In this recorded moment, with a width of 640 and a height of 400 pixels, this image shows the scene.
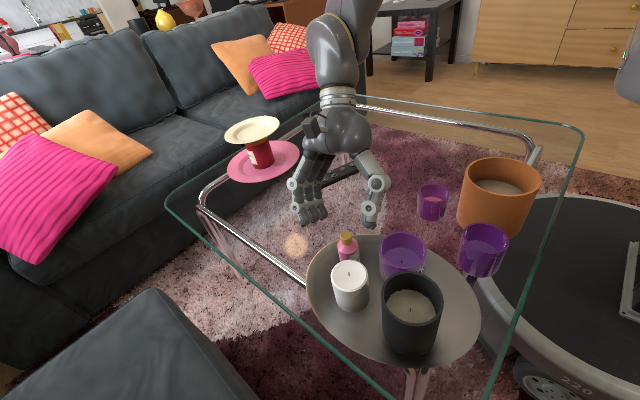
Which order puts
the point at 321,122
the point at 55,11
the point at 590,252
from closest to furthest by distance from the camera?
the point at 321,122 < the point at 590,252 < the point at 55,11

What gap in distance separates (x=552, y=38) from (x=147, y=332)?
8.890 ft

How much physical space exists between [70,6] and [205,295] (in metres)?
6.247

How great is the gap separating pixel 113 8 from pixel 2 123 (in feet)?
10.397

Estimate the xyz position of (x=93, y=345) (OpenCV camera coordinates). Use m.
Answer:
(-0.476, 0.306, 0.580)

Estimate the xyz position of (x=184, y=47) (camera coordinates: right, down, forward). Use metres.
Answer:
(-0.717, -0.806, 1.458)

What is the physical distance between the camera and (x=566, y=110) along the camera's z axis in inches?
67.90

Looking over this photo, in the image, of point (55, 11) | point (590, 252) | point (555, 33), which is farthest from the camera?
point (55, 11)

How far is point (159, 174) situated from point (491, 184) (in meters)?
1.104

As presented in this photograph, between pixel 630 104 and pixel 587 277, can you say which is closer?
pixel 587 277

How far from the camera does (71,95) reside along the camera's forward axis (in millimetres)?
1187

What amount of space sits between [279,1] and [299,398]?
3.247 m

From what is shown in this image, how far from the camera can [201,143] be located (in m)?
1.208

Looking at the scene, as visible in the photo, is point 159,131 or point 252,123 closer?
point 252,123

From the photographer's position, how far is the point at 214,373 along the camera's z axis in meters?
0.505

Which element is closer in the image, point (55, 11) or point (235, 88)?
point (235, 88)

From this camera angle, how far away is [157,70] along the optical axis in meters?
1.478

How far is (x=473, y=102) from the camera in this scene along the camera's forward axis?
200.5 centimetres

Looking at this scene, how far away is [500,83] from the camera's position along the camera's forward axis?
216.3 centimetres

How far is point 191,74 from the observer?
59.43 inches

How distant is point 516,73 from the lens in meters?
2.251

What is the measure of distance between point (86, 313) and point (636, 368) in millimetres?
1646

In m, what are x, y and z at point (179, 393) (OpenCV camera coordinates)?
(-0.246, 0.338, 0.482)
